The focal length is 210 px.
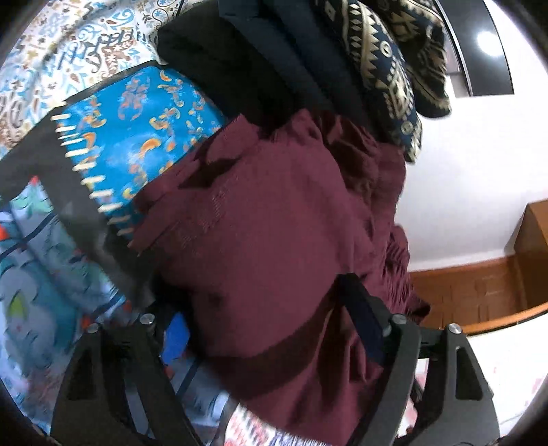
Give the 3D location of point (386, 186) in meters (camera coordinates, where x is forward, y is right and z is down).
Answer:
(0.144, 0.086, -0.027)

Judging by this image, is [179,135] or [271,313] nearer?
[271,313]

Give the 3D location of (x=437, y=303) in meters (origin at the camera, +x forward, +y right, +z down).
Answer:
(1.476, 1.585, 0.793)

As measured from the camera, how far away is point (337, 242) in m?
0.11

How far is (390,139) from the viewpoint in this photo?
0.504 ft

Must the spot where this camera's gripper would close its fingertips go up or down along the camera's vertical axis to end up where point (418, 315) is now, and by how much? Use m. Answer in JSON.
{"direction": "down", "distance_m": 0.143}

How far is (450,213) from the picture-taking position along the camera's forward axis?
132.6cm

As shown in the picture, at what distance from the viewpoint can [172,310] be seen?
78 millimetres

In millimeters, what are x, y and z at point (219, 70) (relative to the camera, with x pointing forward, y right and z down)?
(140, -46, -127)

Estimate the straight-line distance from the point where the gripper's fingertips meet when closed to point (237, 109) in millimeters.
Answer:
146

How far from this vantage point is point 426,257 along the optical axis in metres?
1.78

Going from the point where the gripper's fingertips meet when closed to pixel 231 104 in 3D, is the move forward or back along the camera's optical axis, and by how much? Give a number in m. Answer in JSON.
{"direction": "forward", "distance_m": 0.034}

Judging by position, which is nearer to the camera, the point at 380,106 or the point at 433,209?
the point at 380,106

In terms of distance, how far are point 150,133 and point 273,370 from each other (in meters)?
0.15

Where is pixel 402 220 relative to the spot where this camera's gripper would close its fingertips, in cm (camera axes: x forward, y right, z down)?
(147.8, 112.6, -4.7)

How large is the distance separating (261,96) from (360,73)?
88 mm

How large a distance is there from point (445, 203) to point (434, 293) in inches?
36.84

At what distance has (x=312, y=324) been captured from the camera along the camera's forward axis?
0.09 m

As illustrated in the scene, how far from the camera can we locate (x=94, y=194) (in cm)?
8.4

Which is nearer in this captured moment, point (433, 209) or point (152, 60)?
point (152, 60)

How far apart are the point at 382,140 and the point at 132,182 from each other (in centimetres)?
19.8

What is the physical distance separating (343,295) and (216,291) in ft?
0.21

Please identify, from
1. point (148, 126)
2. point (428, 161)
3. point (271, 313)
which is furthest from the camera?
point (428, 161)

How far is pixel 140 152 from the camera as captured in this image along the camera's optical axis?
0.10m

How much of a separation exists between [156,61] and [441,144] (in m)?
1.58

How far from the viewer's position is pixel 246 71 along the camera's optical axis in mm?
143

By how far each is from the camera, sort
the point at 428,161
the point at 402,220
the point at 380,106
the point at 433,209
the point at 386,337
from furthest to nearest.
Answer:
the point at 402,220 → the point at 433,209 → the point at 428,161 → the point at 380,106 → the point at 386,337
